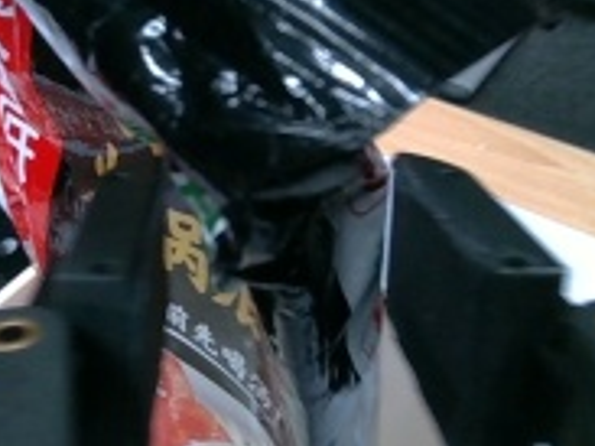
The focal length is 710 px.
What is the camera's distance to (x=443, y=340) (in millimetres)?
83

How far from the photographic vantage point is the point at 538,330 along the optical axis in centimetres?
7.6

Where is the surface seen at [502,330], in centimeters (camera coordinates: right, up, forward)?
(2.0, -1.1, 7.5)

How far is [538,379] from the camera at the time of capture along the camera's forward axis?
7.7 centimetres

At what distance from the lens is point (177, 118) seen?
81 millimetres

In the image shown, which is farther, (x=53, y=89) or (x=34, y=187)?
(x=34, y=187)

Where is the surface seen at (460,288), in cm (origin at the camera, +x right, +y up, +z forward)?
(1.7, -0.7, 7.8)

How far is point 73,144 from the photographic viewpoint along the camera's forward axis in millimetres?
131

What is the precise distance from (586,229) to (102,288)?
29.5cm

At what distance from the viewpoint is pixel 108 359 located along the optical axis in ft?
0.231

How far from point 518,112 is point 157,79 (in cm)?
142.2

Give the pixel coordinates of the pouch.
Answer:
(216, 99)

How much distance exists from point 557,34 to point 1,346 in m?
1.710

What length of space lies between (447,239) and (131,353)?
36 mm

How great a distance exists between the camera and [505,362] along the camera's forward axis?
0.252ft

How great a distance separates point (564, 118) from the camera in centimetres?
140.8

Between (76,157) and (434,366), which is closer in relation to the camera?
(434,366)

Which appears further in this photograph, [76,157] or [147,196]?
[76,157]
